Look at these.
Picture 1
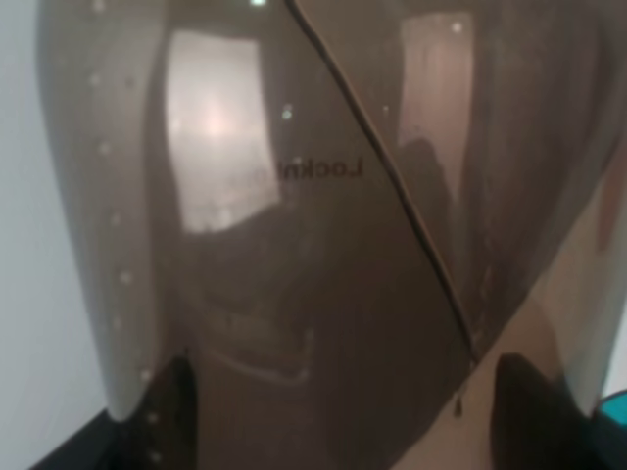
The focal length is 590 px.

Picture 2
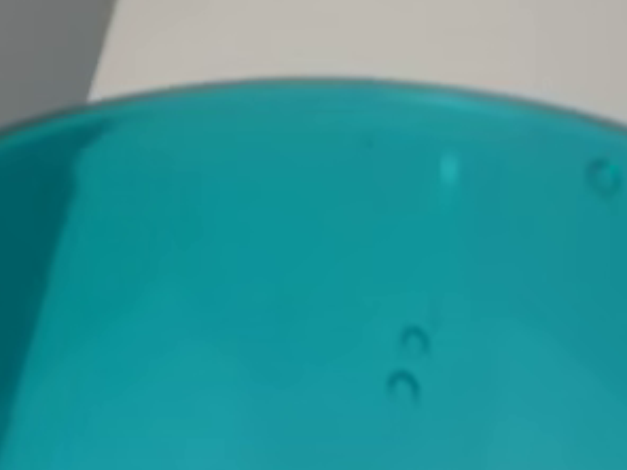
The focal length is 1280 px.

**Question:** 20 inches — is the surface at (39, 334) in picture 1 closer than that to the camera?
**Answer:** Yes.

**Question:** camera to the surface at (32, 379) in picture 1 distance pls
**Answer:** 14.0 inches.

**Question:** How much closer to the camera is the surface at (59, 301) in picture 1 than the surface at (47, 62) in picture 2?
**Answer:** 8.4 inches.

